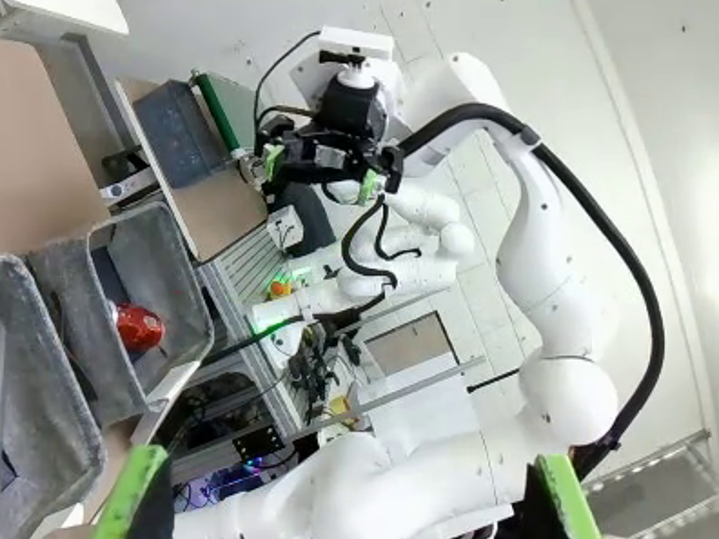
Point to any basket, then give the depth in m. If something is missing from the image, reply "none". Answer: [173, 273], 0.93m
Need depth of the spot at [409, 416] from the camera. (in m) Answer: 1.87m
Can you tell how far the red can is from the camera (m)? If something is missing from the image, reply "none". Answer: 0.83m
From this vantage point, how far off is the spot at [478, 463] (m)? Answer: 0.81m
